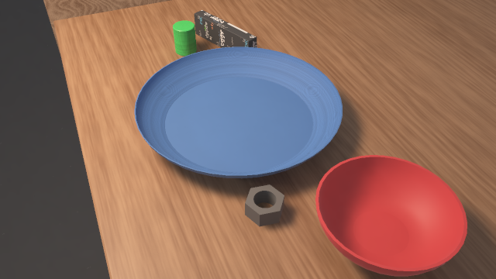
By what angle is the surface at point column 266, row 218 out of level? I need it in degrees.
90
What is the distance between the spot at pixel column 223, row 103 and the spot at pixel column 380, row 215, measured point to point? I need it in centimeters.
26.8
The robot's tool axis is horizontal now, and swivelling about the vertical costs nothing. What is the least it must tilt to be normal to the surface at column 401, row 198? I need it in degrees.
51
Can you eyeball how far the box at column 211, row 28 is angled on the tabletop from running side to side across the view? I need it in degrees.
44
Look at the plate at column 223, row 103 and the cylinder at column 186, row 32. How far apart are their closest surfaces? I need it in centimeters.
5.0
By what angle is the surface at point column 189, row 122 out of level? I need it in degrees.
0
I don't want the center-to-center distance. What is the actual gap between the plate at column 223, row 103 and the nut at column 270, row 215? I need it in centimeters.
1.1
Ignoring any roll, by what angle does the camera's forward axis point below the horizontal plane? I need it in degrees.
42
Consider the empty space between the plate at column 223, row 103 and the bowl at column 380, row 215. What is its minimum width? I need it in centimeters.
3.5
